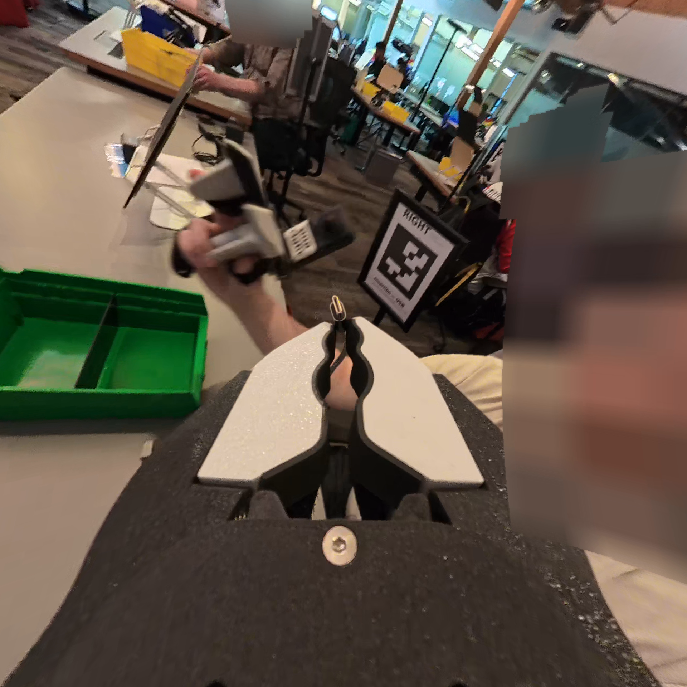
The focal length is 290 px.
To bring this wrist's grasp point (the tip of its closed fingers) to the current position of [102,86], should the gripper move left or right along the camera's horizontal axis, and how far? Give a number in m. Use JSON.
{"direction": "left", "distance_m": 1.006}

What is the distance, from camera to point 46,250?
0.616 metres

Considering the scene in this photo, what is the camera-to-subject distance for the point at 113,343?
1.690ft

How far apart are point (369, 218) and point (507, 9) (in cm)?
478.7

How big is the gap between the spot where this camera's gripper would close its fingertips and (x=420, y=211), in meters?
0.677

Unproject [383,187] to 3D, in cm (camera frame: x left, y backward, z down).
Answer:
(-57.1, -409.1, -221.2)

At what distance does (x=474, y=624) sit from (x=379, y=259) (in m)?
0.870

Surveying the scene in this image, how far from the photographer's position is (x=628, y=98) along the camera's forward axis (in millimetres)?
4569

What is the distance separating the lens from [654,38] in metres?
4.167

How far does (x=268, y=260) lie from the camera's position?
283mm

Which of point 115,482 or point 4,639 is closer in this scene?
point 4,639

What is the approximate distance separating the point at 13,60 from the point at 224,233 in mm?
3988

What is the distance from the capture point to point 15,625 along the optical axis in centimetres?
29.5

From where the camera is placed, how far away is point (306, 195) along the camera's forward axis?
2.920 m

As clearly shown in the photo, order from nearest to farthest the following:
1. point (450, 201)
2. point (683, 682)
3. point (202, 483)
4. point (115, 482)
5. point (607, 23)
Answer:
point (202, 483)
point (683, 682)
point (115, 482)
point (450, 201)
point (607, 23)

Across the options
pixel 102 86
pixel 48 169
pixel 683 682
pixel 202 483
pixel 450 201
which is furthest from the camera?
pixel 450 201

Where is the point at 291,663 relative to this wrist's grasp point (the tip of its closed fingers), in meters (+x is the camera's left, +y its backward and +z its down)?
(0.006, 0.106, 0.051)

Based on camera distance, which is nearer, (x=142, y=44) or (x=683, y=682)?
(x=683, y=682)

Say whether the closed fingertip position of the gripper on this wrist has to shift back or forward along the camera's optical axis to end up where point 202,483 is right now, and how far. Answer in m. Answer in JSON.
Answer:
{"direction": "back", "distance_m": 0.082}

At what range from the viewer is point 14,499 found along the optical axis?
1.150ft

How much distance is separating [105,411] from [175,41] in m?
2.282

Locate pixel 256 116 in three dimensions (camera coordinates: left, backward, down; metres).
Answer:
(0.498, -1.640, -1.289)

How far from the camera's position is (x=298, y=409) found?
0.265ft

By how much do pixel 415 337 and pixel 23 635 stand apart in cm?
206.8

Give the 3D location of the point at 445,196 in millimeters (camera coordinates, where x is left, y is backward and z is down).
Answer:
(-886, -2499, -1270)

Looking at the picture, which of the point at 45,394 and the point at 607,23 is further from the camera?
the point at 607,23

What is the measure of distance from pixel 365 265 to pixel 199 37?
2162 millimetres
